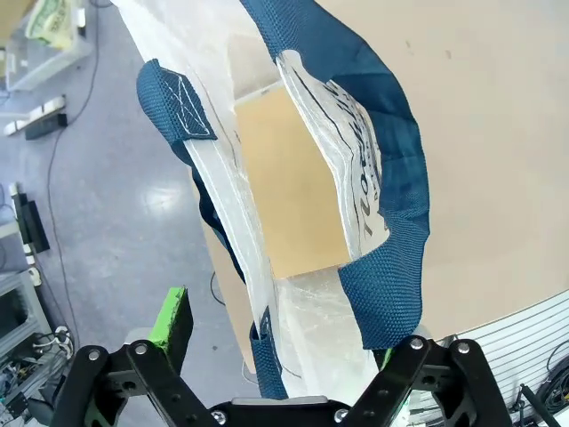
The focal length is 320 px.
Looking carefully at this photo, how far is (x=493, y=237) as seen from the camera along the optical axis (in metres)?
0.412

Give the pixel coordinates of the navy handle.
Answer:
[391,223]

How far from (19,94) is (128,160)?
0.872 m

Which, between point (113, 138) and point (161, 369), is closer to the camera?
point (161, 369)

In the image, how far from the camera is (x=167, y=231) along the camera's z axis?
1383mm

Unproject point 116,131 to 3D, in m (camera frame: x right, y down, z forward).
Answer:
(-0.736, -0.406, 1.309)

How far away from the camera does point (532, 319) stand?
553 millimetres

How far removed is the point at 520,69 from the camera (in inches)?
14.31

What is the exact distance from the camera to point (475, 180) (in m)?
0.400

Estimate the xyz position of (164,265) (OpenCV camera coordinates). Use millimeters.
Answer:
(-524, 208, 1420)

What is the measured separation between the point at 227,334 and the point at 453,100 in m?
1.363

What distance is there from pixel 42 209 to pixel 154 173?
0.767 meters

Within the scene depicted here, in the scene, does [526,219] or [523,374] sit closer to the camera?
[526,219]

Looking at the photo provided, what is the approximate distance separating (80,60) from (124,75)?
0.299m

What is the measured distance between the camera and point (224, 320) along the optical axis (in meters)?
1.434

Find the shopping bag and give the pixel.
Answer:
(302,214)

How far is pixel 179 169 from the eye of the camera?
132.0 cm

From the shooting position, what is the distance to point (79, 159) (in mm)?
1354

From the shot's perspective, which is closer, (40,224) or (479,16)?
(479,16)
